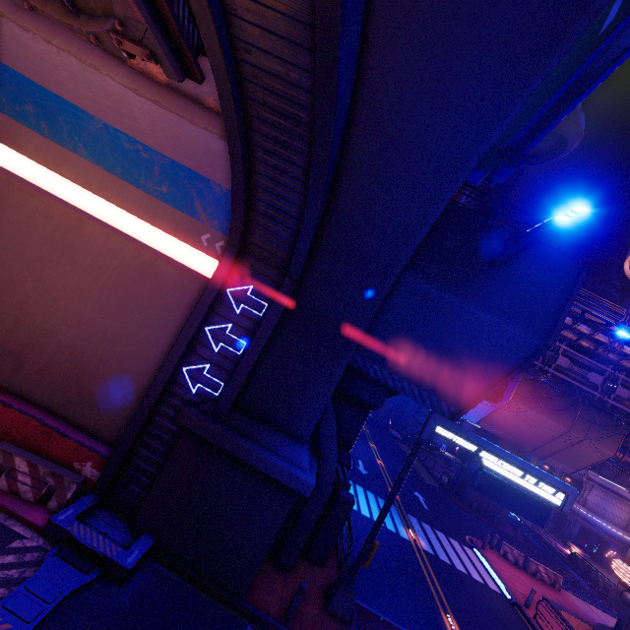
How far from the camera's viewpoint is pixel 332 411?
11.4m

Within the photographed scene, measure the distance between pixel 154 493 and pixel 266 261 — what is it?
7748 mm

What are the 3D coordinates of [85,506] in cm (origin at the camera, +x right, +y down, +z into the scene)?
(-656, 547, 899)

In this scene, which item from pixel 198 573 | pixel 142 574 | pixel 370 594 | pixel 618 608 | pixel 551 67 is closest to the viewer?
pixel 551 67

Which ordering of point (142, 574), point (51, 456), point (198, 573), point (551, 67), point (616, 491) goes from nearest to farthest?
point (551, 67) < point (142, 574) < point (198, 573) < point (51, 456) < point (616, 491)

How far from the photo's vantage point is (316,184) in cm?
704

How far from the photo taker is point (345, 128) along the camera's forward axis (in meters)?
6.22

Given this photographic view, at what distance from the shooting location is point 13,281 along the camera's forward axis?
1045 centimetres

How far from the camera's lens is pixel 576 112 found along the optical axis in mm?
9828

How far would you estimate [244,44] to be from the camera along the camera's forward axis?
5.25m

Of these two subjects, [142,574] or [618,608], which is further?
[618,608]

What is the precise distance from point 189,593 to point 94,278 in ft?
32.7

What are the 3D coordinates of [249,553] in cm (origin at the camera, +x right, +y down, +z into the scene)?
(-189, 690, 910)

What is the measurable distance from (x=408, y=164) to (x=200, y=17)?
14.0ft

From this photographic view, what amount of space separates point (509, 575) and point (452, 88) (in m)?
27.4

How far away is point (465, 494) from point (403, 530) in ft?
54.4

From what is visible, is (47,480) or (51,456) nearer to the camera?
(47,480)

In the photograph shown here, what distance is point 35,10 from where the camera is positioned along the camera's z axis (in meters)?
6.30

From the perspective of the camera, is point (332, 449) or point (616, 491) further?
point (616, 491)

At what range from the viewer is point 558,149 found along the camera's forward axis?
1100 cm

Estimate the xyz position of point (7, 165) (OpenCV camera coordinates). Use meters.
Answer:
(-10.45, -5.07, 10.70)

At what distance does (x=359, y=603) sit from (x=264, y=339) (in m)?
10.4

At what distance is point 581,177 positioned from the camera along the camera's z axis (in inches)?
2822
